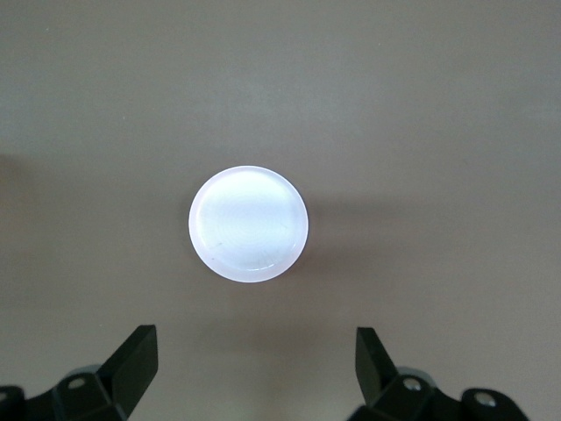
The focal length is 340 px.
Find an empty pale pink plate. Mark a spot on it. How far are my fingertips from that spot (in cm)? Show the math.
Where the fingertips would meet: at (260, 335), depth: about 16.4 cm
Empty pale pink plate: at (247, 224), depth: about 54.2 cm
Forward = object depth - fingertip depth = 54.2 - 16.4 = 37.8 cm
Right of the fingertips: about -4.5 cm
Down from the fingertips: about -4.0 cm
Total distance = sqrt(forward^2 + right^2 + down^2) = sqrt(37.8^2 + (-4.5)^2 + (-4.0)^2) = 38.3 cm
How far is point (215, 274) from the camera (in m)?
0.56
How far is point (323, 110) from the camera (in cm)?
51.3
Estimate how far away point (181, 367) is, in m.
0.59
